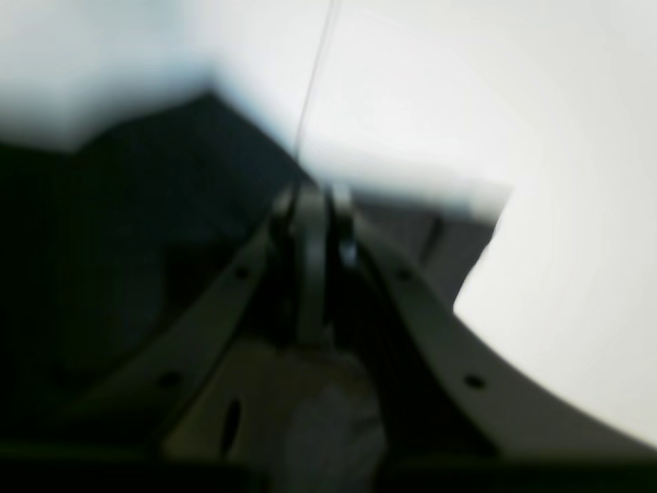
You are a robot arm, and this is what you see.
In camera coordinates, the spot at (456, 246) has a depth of 8.3in.
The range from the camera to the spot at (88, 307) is 6.5in.
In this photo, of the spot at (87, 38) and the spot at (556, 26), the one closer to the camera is the spot at (87, 38).
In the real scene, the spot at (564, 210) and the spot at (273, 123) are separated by 6.9in, point to point.
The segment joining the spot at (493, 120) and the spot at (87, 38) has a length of 7.8in.
